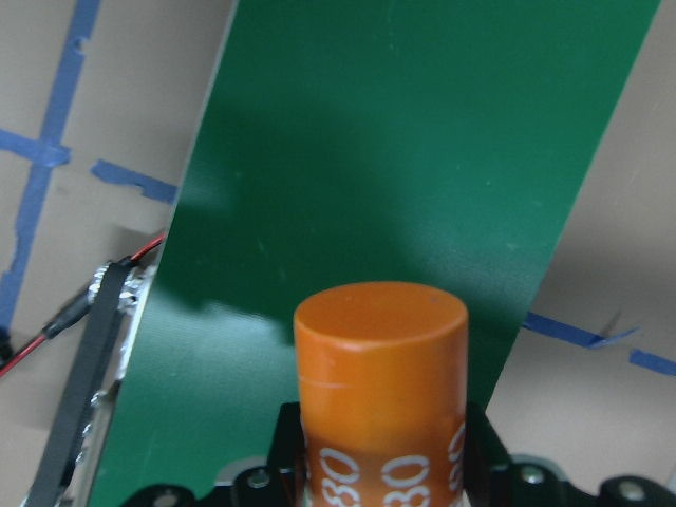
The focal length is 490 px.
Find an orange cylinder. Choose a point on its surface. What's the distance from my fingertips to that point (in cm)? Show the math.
Where the fingertips would meet: pixel (378, 431), depth ≈ 16.0 cm
Orange cylinder: pixel (381, 345), depth ≈ 11.2 cm
Ahead = object depth − fingertip depth = 11.2 − 16.0 = -4.8 cm
Right of the fingertips ≈ -0.3 cm
Down from the fingertips ≈ -3.7 cm
Total distance = √(ahead² + right² + down²) = √((-4.8)² + (-0.3)² + (-3.7)²) = 6.1 cm
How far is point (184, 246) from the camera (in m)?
0.181
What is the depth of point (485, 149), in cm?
18.5
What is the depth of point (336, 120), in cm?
17.6
